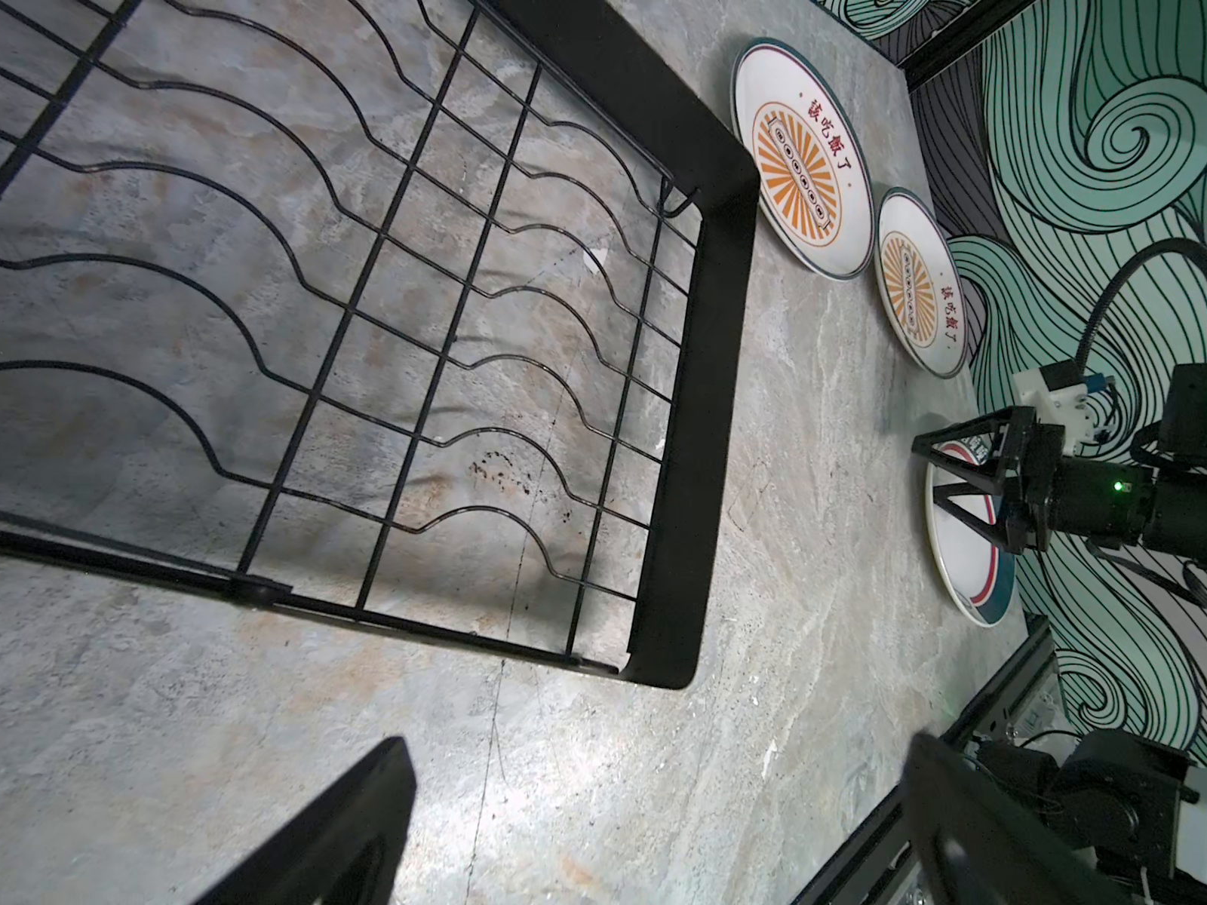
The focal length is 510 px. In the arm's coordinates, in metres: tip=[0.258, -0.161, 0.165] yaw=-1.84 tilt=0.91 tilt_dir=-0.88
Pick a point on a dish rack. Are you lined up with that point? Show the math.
Dish rack: at (348, 253)
Where the gripper would land if it went straight down: (434, 669)
Gap right in the picture ≈ -0.052 m
Gap up in the picture ≈ 0.160 m
Picture right, in the arm's axes = (cos(yaw), sin(yaw)) = (cos(-1.84), sin(-1.84)) = (-0.266, -0.964)
Picture up, in the arm's axes = (-sin(yaw), cos(yaw)) = (0.964, -0.266)
Move = gap right × picture right + gap up × picture up = -0.052 × (-0.266, -0.964) + 0.160 × (0.964, -0.266) = (0.168, 0.008) m
Target = tip + move = (0.258, -0.161) + (0.168, 0.008) = (0.426, -0.153) m
Length of the move = √(0.168² + 0.008²) = 0.168 m
Lined up (within 0.02 m)? 0.168 ≥ 0.02, so no
